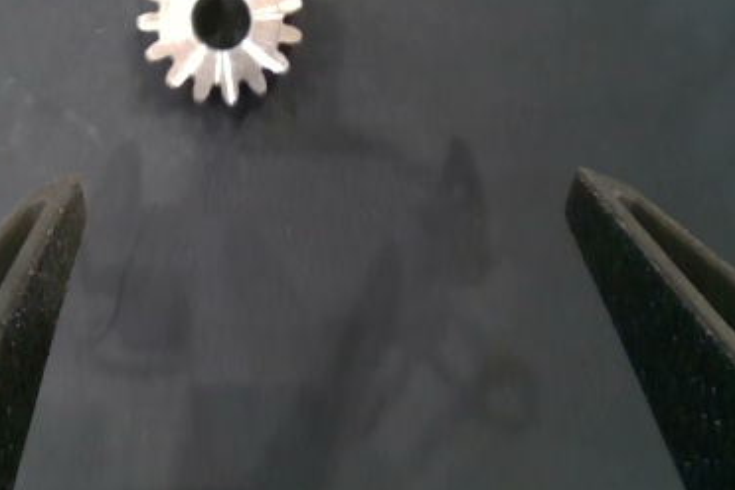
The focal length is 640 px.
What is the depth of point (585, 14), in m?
0.190
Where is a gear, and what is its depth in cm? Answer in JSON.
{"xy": [218, 24], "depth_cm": 16.8}
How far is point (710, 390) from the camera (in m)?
0.084
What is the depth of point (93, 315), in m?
0.213
